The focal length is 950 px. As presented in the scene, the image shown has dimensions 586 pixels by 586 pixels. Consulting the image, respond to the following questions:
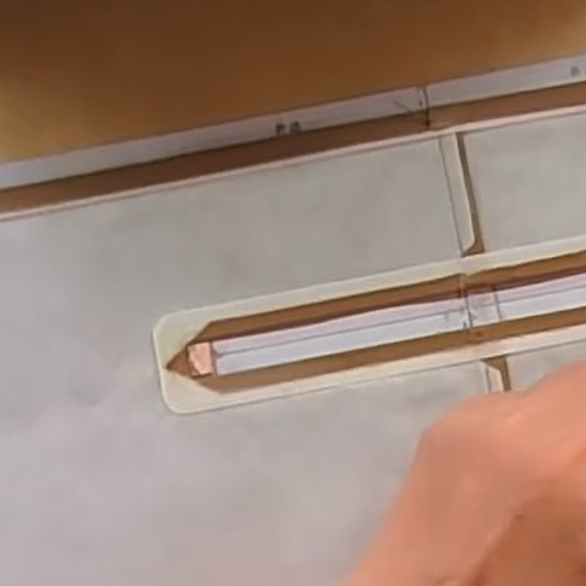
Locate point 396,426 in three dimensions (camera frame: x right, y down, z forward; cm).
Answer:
(3.3, 4.2, 29.8)

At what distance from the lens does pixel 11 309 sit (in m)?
0.316

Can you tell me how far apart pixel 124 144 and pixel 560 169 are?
143 millimetres

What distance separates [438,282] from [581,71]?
0.085 meters

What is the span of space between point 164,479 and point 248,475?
2.7cm

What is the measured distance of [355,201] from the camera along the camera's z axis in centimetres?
30.9

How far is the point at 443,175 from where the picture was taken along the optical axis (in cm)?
30.7

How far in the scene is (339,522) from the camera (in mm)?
294

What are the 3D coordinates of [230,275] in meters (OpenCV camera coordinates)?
(-0.020, -0.005, 0.308)

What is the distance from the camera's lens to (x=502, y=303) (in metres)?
0.303

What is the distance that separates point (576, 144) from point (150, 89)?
0.464 feet

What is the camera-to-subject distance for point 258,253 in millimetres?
308

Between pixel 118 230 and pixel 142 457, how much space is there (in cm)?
7.3

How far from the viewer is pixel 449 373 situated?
0.982 ft

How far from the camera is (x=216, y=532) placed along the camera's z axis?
0.299 m

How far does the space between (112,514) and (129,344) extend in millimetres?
54

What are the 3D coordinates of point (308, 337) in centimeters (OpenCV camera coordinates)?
(0.5, 1.4, 31.0)

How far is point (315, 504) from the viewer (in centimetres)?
29.5
